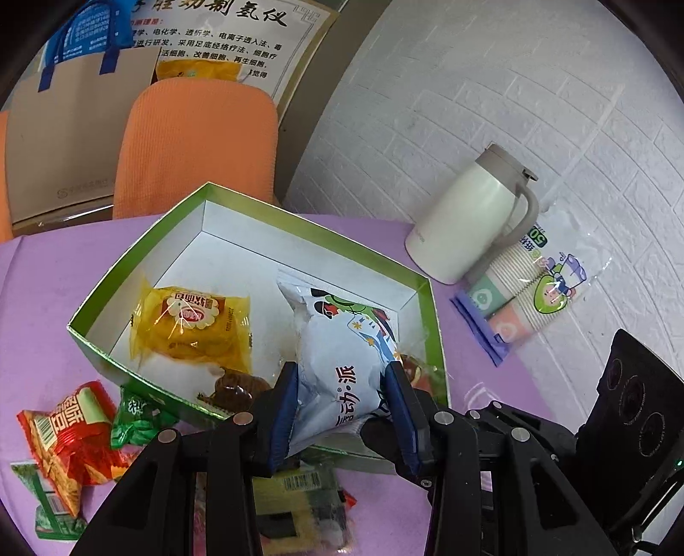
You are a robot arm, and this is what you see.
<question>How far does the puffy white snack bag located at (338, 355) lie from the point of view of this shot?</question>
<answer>Close to 116 millimetres.</answer>
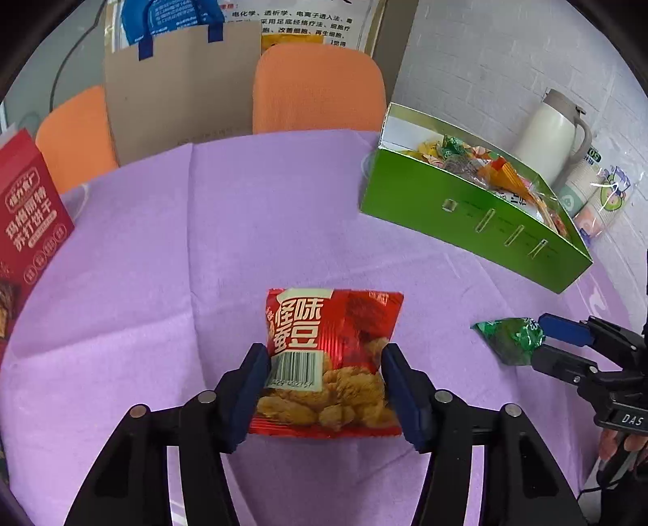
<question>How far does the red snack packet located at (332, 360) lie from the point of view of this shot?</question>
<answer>Close to 106 millimetres.</answer>
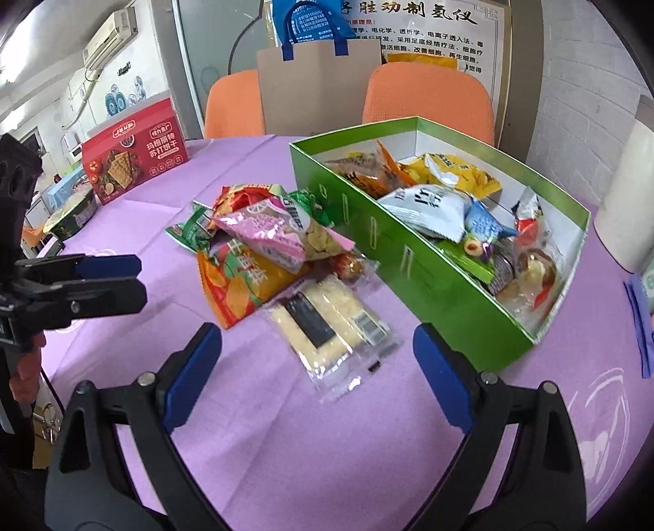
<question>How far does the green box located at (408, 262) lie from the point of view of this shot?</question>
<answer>Close to 153 millimetres.</answer>
